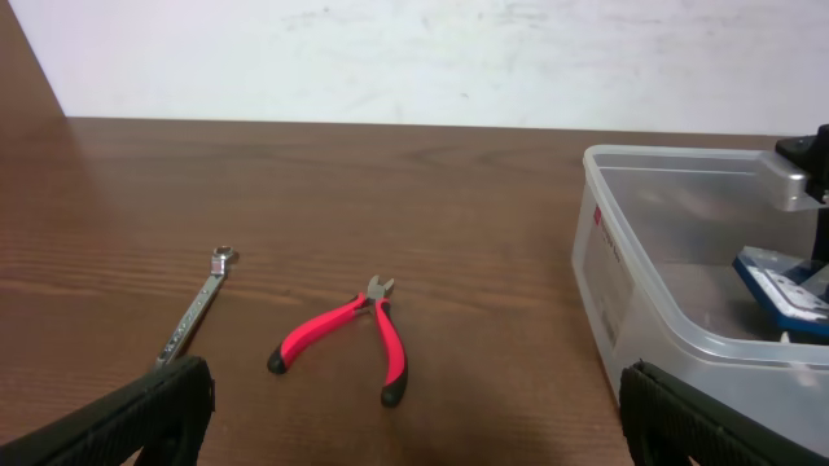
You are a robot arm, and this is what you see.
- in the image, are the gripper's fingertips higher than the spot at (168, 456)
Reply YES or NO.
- YES.
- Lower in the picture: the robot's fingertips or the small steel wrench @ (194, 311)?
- The robot's fingertips are lower in the picture.
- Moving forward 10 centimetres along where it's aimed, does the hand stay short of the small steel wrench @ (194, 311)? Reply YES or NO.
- YES
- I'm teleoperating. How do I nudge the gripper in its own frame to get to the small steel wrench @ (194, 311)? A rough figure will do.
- It's 16 centimetres left, 11 centimetres down and 17 centimetres forward in the gripper's frame.
